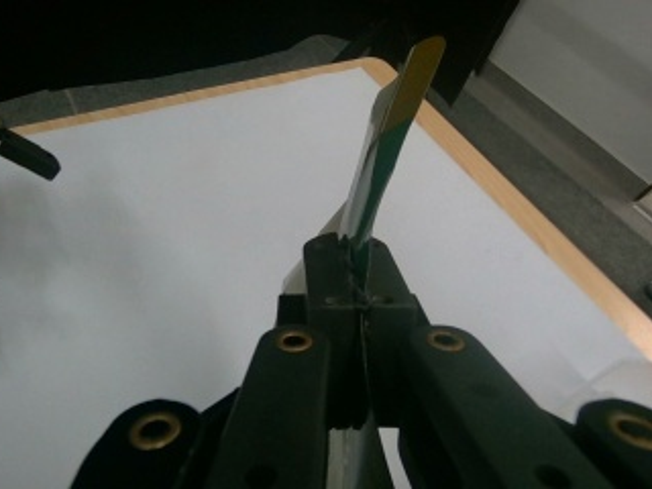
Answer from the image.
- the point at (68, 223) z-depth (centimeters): 35.4
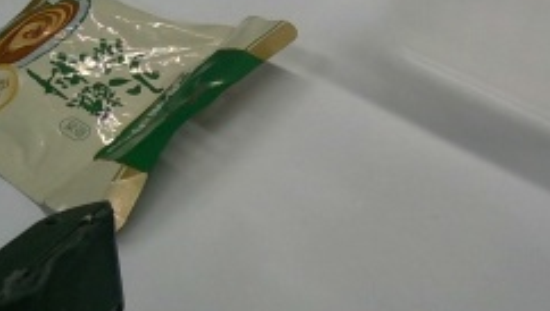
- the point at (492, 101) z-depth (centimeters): 21.6
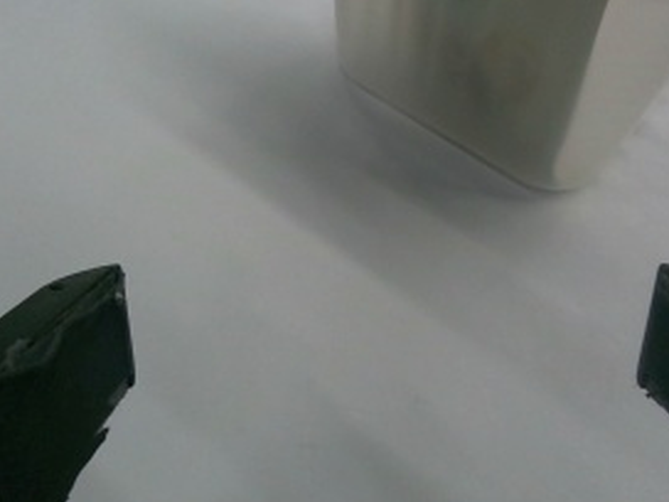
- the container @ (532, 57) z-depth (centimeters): 17.6
